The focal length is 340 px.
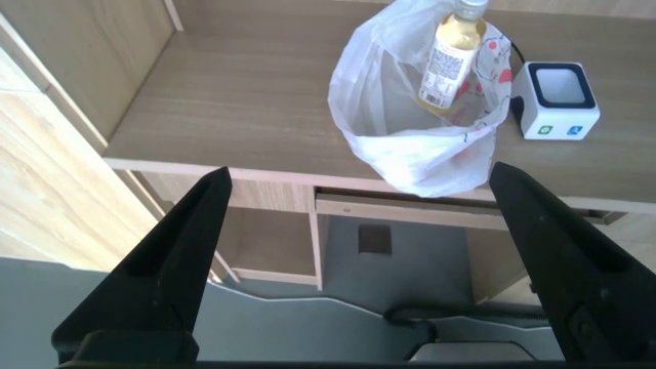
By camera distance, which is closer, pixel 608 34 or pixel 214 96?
pixel 214 96

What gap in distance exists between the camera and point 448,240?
3.928ft

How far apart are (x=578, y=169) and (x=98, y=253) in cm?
110.6

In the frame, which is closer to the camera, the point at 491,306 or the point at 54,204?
the point at 54,204

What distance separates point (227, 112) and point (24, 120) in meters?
0.268

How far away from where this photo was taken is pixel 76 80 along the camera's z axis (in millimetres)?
449

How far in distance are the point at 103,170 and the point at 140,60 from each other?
7.73 inches

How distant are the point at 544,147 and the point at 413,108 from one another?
209mm

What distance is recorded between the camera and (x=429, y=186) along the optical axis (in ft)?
1.441

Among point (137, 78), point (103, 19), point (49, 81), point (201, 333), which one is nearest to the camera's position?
point (49, 81)

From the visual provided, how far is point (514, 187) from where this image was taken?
0.114 meters

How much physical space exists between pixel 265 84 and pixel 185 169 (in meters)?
0.204

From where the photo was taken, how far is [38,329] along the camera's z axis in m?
1.081

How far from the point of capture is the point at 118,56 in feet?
1.712

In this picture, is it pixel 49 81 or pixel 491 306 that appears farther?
pixel 491 306

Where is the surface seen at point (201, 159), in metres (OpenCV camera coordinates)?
(-0.179, -0.046, 0.495)

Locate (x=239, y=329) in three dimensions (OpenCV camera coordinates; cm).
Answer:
(-26.2, 43.1, 105.2)

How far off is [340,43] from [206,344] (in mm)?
932

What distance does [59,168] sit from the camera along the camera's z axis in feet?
1.843

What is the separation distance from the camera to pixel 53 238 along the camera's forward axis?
86.3 cm

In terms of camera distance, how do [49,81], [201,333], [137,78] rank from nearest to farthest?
[49,81] < [137,78] < [201,333]

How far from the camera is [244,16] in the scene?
2.305ft

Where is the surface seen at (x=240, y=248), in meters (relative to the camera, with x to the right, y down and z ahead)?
(-0.258, 0.178, 1.047)
